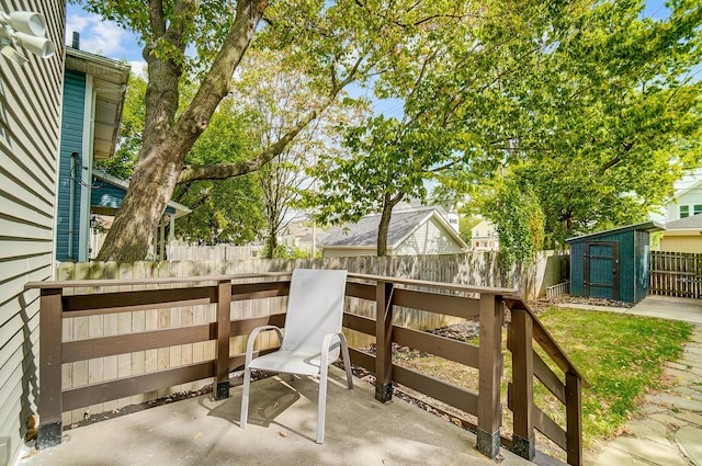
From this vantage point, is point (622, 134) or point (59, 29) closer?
point (59, 29)

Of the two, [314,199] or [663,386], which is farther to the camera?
[314,199]

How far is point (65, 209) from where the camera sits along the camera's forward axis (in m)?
5.74

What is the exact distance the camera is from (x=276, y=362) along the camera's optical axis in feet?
8.05

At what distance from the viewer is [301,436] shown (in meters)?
2.22

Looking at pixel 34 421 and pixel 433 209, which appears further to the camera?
pixel 433 209

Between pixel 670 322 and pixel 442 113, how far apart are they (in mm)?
6220

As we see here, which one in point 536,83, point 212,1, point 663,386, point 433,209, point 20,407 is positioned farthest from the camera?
point 433,209

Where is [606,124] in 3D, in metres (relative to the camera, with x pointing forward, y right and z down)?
(6.36, 4.75, -2.02)

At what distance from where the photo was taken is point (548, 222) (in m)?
12.5

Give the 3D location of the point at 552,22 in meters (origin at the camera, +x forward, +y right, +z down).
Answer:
(6.03, 3.55, -3.72)

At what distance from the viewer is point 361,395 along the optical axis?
2.87 m

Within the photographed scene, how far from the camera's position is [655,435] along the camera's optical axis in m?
3.11

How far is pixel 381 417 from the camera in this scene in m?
2.51

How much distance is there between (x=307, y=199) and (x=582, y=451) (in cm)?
499

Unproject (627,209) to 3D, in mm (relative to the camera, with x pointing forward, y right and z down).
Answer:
(12086, 9801, -815)

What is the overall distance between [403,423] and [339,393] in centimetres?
67

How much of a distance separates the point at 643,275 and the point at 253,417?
11.5m

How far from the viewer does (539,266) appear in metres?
9.74

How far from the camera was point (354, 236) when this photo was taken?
53.8ft

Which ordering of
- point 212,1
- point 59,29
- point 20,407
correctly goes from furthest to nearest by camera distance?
point 212,1 → point 59,29 → point 20,407

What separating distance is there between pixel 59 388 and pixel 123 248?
1699 millimetres

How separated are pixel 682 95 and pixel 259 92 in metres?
10.9
